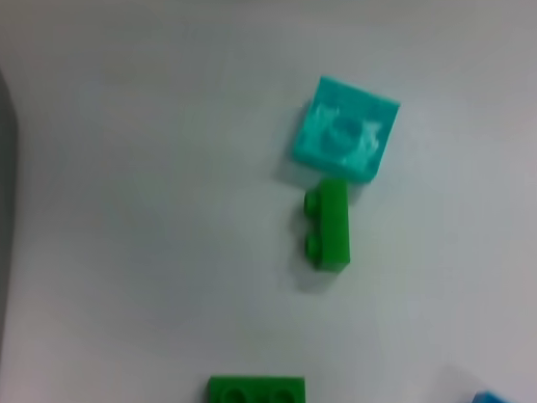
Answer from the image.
The way the green brick seen at column 241, row 400 must go, vertically in the frame, to land at the teal block seen at column 347, row 125 is up.
In this picture, the green brick seen at column 241, row 400 is positioned, with respect to the teal block seen at column 347, row 125, to the left.
